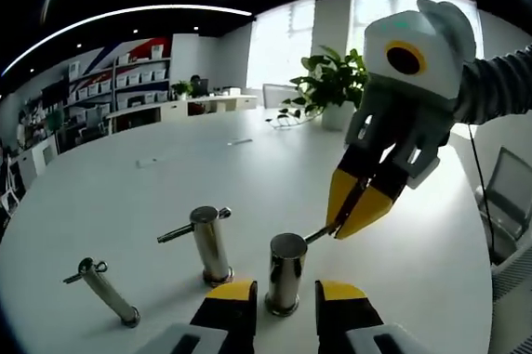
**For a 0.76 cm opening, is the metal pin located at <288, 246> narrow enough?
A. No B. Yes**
A. No

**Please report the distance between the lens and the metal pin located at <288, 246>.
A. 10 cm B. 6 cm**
A. 10 cm

